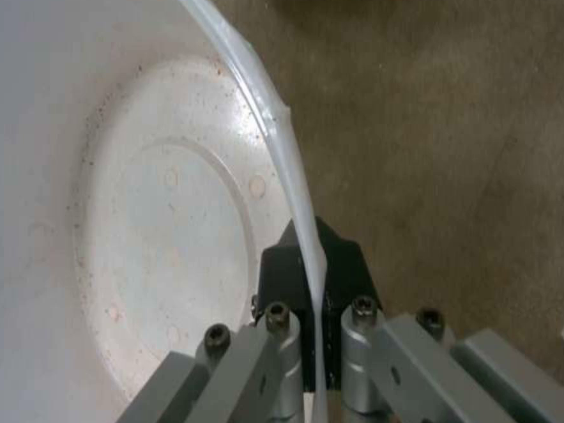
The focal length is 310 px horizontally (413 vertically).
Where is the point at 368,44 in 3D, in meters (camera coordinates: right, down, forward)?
(0.187, -0.271, 0.674)

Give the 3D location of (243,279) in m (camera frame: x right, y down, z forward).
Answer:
(-0.024, 0.032, 0.195)

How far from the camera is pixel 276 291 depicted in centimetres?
10.7

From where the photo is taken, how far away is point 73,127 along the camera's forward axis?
201mm

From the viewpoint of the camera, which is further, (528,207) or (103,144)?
(528,207)

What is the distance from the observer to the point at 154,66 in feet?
0.617

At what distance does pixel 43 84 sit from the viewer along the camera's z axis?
0.182 meters

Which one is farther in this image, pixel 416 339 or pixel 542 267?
pixel 542 267

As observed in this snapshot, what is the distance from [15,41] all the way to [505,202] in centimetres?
74.7

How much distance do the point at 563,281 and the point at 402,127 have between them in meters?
0.379

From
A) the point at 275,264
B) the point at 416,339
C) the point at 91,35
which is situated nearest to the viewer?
the point at 416,339

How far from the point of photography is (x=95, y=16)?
0.538ft

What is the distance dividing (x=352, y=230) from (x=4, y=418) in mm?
666

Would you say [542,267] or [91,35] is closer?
[91,35]

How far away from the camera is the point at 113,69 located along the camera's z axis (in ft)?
0.618

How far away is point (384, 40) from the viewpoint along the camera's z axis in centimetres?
66.4

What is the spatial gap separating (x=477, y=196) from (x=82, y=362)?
2.277 ft

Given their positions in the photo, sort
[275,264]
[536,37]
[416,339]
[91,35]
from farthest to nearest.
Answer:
[536,37]
[91,35]
[275,264]
[416,339]

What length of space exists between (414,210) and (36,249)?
2.193ft

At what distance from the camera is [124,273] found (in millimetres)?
217

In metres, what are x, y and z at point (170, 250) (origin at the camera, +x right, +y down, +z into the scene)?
(-0.074, 0.019, 0.205)

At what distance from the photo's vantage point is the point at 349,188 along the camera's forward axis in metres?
0.742

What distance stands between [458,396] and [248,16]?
0.819 meters
